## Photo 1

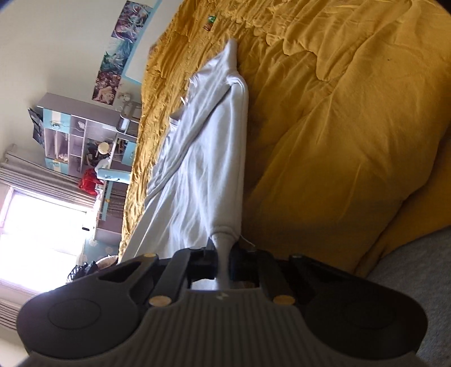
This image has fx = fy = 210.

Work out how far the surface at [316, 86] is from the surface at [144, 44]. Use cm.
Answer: Approx. 206.3 cm
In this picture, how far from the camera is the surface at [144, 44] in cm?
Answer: Approx. 155.7 cm
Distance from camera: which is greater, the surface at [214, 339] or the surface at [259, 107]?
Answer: The surface at [259, 107]
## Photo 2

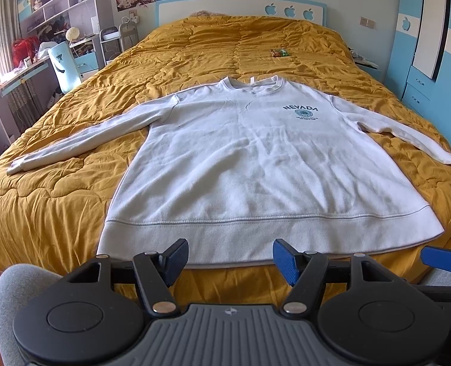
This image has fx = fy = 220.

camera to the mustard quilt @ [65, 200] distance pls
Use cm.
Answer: Approx. 27.4 cm
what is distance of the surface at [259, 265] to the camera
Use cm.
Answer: Approx. 22.3 cm
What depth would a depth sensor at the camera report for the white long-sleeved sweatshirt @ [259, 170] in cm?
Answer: Approx. 32.5 cm
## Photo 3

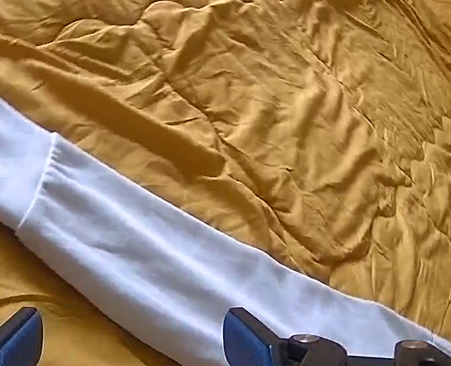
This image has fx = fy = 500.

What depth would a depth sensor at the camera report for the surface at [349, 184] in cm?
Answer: Approx. 56.3 cm
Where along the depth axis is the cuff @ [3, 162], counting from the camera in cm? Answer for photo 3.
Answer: Approx. 26.4 cm
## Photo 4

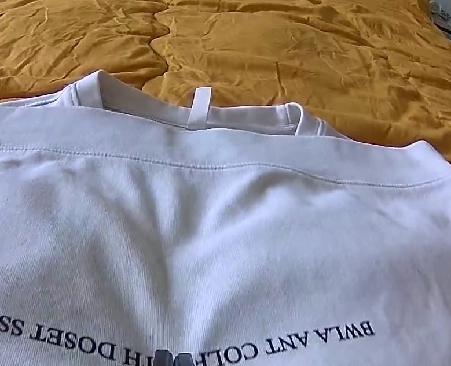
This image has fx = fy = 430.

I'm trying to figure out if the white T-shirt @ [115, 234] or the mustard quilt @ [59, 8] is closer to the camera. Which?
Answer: The white T-shirt
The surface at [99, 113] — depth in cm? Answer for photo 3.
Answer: Approx. 37.4 cm
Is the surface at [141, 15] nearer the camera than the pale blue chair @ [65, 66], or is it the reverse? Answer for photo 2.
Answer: The pale blue chair @ [65, 66]
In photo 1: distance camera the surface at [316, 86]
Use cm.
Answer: Approx. 16.0 cm
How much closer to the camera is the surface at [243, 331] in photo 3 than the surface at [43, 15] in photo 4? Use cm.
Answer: 35.3 cm
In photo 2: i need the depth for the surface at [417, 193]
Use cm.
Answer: Approx. 25.3 cm
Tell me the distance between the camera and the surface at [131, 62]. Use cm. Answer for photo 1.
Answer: Approx. 168.6 cm
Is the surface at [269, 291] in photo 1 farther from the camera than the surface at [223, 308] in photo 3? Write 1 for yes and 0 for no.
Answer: 0
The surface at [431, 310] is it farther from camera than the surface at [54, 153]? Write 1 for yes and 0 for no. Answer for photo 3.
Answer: 1
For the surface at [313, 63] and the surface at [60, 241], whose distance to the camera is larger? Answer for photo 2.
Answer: The surface at [313, 63]
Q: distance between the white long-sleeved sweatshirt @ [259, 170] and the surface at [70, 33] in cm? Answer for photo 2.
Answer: Approx. 214.0 cm
